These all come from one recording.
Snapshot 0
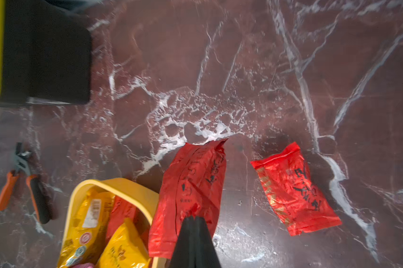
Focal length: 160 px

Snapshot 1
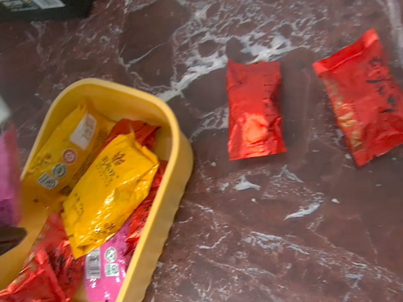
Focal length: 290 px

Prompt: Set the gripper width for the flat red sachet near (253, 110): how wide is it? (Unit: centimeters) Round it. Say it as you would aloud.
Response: five centimetres

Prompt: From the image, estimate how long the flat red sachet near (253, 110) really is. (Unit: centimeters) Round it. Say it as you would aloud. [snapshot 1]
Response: nine centimetres

